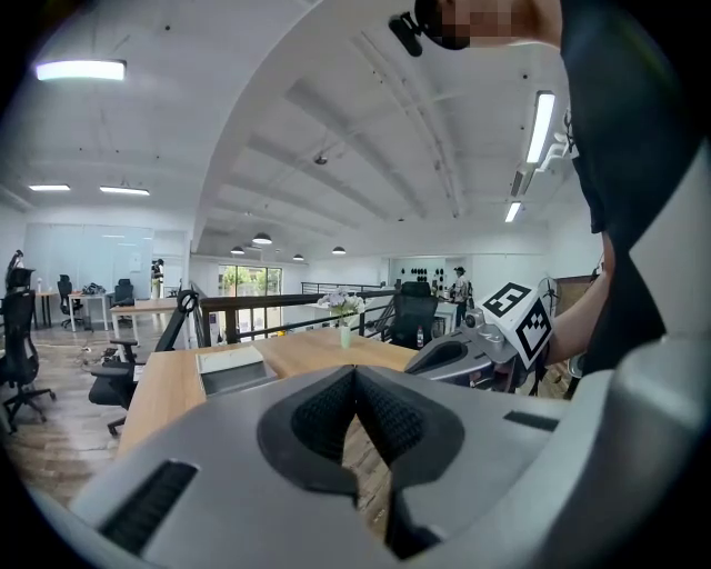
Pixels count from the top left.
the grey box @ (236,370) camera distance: 496 millimetres.
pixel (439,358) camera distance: 214 millimetres.
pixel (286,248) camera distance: 6440 millimetres.
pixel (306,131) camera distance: 2249 millimetres.
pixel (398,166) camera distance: 3114 millimetres.
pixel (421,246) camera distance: 5535 millimetres.
